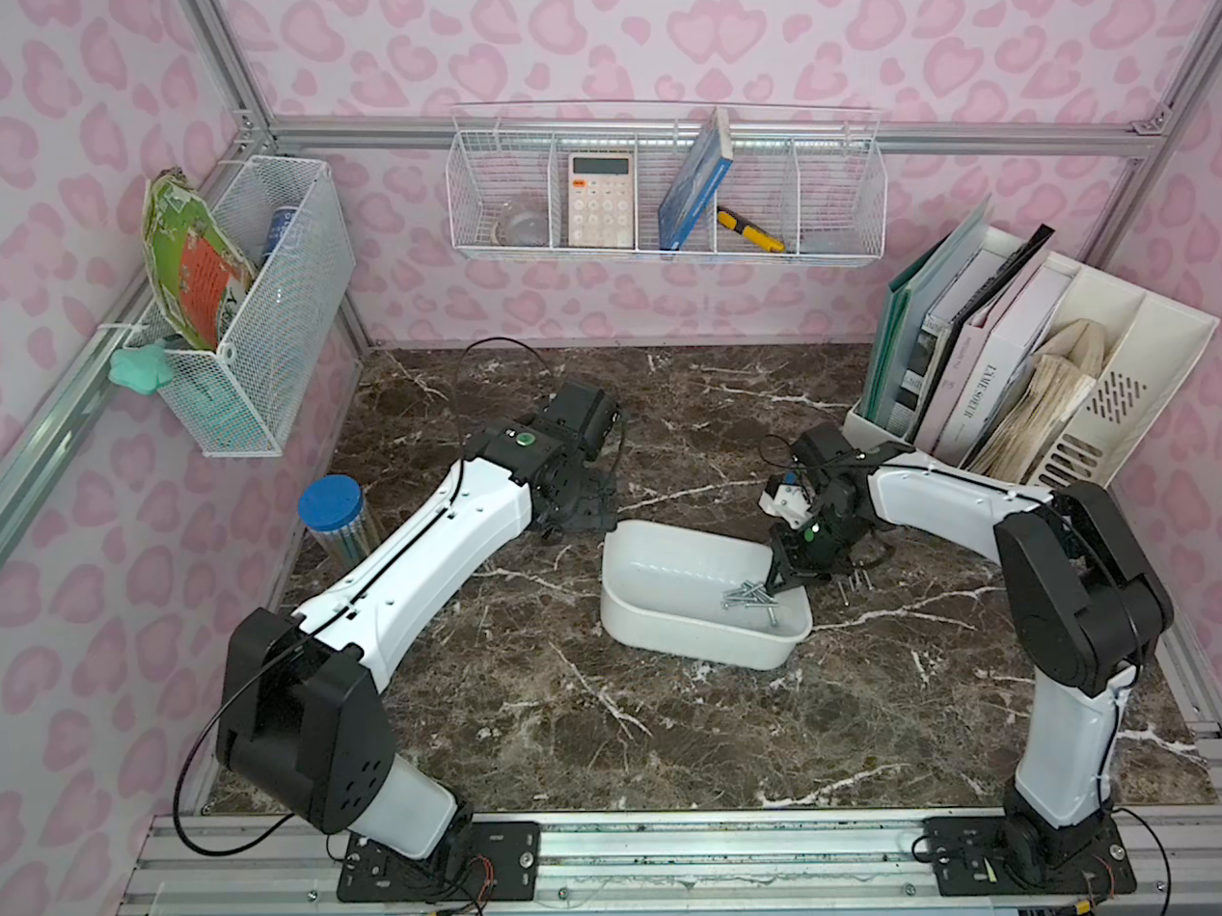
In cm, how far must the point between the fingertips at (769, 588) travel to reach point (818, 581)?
8.5
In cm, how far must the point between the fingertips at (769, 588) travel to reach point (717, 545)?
8.9
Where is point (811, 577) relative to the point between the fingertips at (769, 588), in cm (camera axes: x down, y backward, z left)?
-3.3, 7.5, -4.0
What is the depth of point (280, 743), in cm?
45.6
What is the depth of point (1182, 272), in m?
0.97
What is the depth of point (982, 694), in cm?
86.0
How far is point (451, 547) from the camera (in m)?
0.51
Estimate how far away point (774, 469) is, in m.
1.07
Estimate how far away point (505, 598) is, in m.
0.94
